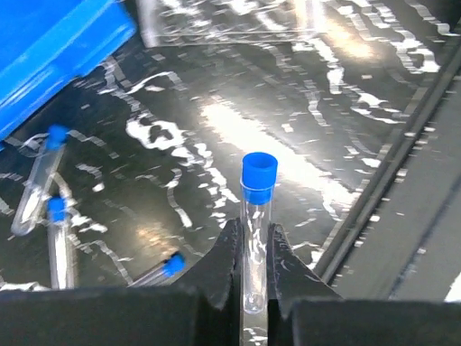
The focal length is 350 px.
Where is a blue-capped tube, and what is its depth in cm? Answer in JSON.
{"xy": [46, 164], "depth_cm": 27.0}
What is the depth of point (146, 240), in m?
0.294
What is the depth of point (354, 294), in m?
0.076
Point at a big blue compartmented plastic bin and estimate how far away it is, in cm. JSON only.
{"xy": [20, 36], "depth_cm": 25.4}
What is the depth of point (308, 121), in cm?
31.0
